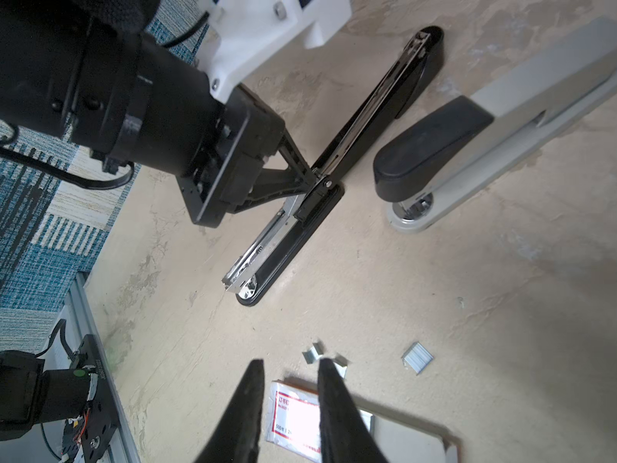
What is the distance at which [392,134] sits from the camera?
9.43 inches

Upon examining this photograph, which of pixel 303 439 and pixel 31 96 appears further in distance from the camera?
pixel 303 439

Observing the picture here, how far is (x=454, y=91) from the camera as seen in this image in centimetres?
22.0

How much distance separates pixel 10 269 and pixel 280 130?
28.37 inches

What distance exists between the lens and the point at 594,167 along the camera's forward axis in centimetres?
16.2

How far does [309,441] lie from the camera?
189 millimetres

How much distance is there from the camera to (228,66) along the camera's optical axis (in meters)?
0.126

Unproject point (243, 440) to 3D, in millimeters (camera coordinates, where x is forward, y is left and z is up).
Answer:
(60, 15, -46)

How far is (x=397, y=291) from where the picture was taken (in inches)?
7.83

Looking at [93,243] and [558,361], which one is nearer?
[558,361]

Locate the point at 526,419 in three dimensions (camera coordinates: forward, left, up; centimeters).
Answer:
(14.7, -11.5, -9.3)

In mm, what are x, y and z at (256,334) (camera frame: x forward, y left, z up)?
(256, 52, -96)

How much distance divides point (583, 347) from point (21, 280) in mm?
849

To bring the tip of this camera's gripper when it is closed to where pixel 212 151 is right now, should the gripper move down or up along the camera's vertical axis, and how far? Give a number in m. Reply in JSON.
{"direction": "up", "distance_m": 0.089}

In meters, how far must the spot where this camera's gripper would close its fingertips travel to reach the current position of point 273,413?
0.156

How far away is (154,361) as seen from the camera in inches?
13.08

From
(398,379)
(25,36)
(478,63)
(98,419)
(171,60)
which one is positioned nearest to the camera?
(25,36)

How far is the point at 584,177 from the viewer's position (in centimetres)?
16.3

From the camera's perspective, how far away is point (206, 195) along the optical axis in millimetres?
136

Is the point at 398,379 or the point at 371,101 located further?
the point at 371,101

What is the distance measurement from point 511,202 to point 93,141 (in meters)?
0.237

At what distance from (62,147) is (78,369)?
41.4 cm

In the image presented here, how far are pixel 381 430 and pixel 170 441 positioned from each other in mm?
240

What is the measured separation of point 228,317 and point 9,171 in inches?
21.86

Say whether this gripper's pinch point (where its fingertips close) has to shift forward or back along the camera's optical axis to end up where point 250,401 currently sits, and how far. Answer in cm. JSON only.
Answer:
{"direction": "back", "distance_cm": 2.3}

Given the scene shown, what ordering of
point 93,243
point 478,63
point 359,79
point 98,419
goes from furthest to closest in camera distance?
point 93,243
point 98,419
point 359,79
point 478,63

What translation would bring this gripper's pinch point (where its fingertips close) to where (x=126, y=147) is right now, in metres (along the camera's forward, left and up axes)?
(0.019, 0.076, 0.085)
